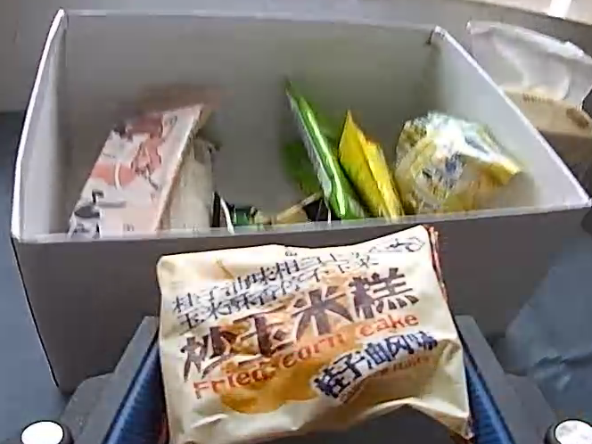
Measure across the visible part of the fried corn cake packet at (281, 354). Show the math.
Real span ≈ 5.8 cm
Opposite edges: (161, 373), (456, 328)
Span in pixels = √((456 - 161)² + (373 - 328)²) = 298 px
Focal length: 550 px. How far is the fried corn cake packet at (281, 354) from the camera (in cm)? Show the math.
Depth = focal length × real span / span in pixels = 550 × 5.8 / 298 = 10.7 cm
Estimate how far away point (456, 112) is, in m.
0.399
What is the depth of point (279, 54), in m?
0.390
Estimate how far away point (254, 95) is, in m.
0.404
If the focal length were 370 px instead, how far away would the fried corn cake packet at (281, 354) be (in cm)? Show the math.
Depth = focal length × real span / span in pixels = 370 × 5.8 / 298 = 7.2 cm
